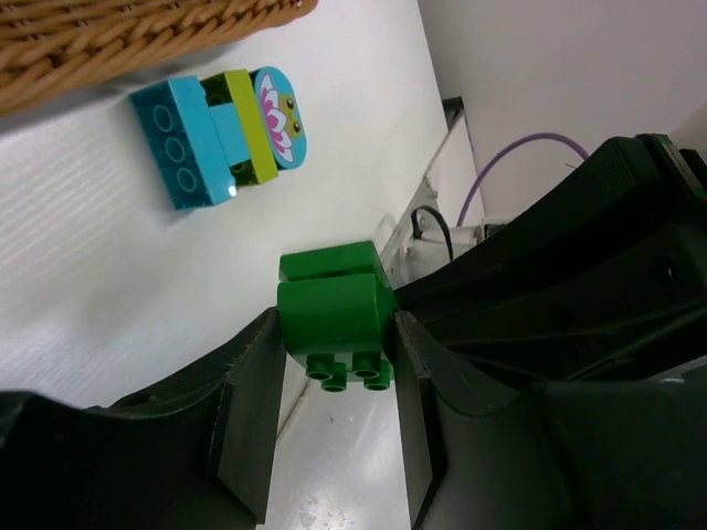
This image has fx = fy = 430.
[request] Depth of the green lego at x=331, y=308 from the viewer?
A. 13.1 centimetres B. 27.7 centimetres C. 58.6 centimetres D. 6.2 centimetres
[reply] A.
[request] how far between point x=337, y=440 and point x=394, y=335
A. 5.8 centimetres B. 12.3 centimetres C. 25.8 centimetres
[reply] C.
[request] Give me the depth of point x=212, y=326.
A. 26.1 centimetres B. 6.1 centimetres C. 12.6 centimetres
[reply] A.
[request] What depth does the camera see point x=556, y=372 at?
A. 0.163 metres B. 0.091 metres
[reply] A.
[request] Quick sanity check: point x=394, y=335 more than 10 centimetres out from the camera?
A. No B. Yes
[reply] B.
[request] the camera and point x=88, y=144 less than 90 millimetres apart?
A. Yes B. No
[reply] B.
